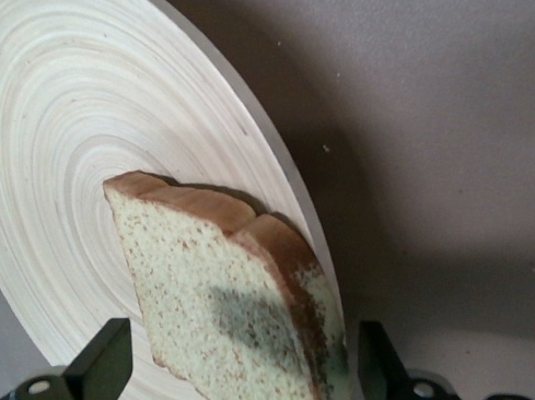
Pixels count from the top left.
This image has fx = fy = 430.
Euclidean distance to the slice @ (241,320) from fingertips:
0.6 cm.
